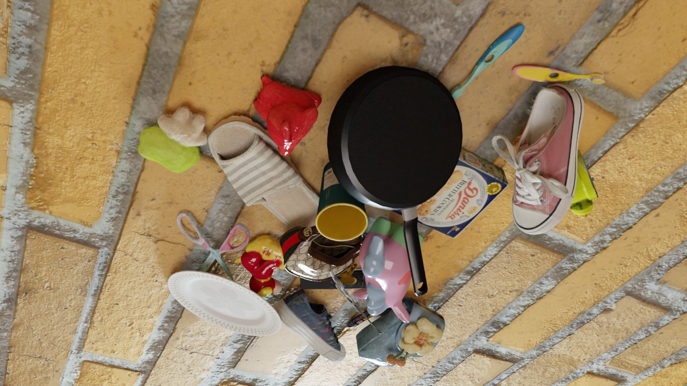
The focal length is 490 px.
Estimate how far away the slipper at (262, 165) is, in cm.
80.5
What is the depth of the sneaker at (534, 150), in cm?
73.1
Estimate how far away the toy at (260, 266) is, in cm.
93.2
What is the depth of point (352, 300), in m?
0.899
